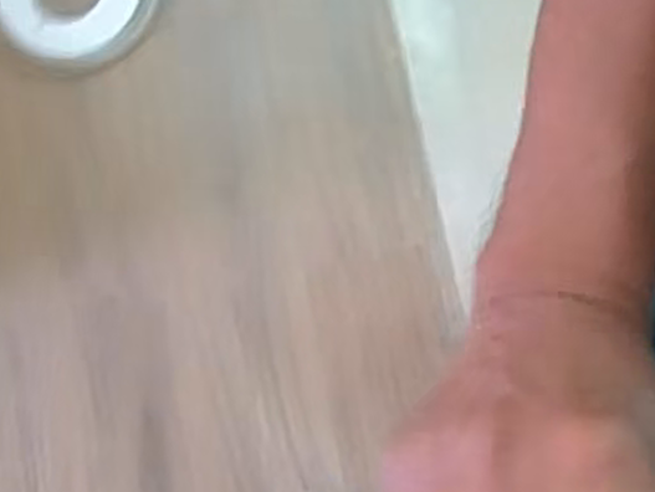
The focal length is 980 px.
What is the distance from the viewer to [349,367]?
1344 millimetres

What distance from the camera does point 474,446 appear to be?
0.851 feet

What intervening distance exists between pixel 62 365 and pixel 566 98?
1.097m

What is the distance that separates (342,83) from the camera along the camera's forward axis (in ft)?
4.680

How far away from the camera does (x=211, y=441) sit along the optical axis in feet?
4.340

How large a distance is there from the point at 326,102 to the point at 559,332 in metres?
1.158

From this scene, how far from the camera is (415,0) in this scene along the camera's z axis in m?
1.390

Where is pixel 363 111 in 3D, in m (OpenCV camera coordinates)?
(0.052, -0.197, 1.413)

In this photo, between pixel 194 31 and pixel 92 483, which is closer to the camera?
pixel 92 483

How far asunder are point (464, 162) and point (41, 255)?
1.959ft

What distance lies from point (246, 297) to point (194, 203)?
15.2 centimetres

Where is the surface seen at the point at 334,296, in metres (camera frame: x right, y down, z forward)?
(0.010, 0.068, 1.353)

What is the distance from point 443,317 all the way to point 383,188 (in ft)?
0.652

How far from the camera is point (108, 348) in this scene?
51.97 inches

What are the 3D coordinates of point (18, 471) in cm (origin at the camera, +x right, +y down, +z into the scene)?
(-40.6, 29.4, 130.1)

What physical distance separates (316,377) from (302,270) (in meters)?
0.146

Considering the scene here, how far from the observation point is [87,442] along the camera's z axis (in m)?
1.308

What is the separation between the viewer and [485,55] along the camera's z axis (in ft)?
4.573

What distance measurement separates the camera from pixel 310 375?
134.2 centimetres
